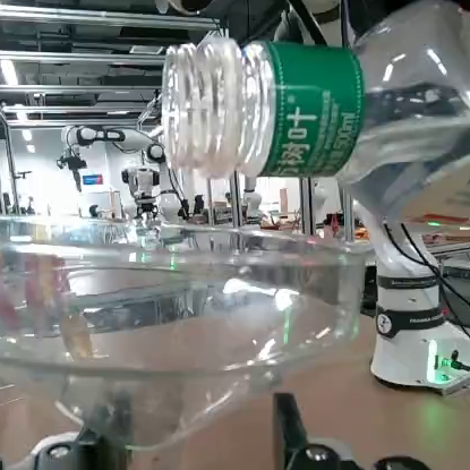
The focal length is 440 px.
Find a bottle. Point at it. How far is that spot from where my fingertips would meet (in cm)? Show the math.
Where the fingertips would meet: at (202, 410), depth: about 15.6 cm
Bottle: at (399, 117), depth: about 20.5 cm
Forward = object depth - fingertip depth = 20.5 - 15.6 = 4.9 cm
Right of the fingertips: about 8.9 cm
Down from the fingertips: about -12.1 cm
Straight-line distance = sqrt(forward^2 + right^2 + down^2) = sqrt(4.9^2 + 8.9^2 + (-12.1)^2) = 15.8 cm
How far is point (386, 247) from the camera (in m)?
0.814
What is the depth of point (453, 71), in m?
0.200
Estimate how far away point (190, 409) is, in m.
0.113
